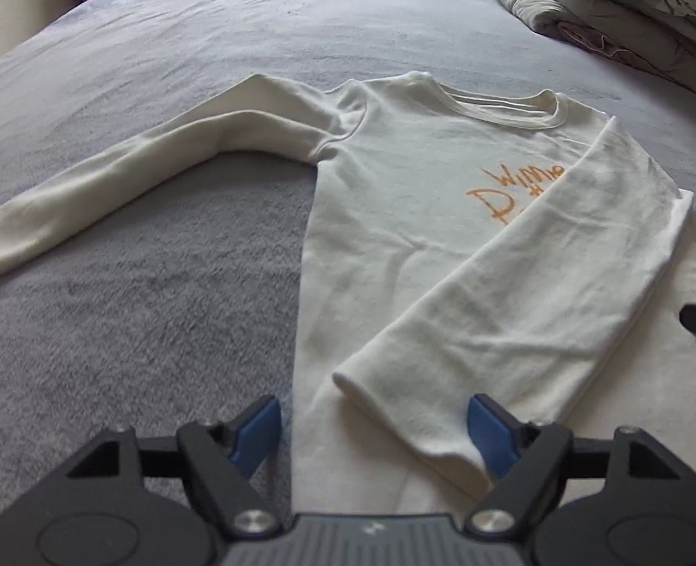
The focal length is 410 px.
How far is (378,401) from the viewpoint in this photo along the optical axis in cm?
14.3

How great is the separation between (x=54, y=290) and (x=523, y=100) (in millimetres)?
442

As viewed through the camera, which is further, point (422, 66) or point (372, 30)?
point (372, 30)

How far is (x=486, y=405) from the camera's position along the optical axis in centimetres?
12.4

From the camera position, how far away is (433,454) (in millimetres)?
132

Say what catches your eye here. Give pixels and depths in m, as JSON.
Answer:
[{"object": "grey bed", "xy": [158, 357], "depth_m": 0.172}, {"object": "cream long-sleeved shirt", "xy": [403, 205], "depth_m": 0.237}]

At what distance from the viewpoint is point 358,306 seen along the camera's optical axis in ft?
0.610

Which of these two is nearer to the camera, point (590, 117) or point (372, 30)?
point (590, 117)

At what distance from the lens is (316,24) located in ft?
1.835

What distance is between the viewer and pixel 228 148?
0.886 feet

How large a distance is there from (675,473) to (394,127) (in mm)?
295

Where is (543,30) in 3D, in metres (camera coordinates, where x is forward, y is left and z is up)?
(0.689, -0.412, 0.560)

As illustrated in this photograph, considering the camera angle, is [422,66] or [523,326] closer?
[523,326]

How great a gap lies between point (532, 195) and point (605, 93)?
1.289ft

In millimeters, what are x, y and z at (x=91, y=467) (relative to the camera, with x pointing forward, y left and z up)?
(74, 61, -42)

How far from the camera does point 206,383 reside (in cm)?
16.7

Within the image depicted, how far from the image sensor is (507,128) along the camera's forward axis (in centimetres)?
32.2

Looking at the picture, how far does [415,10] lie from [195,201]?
2.352ft
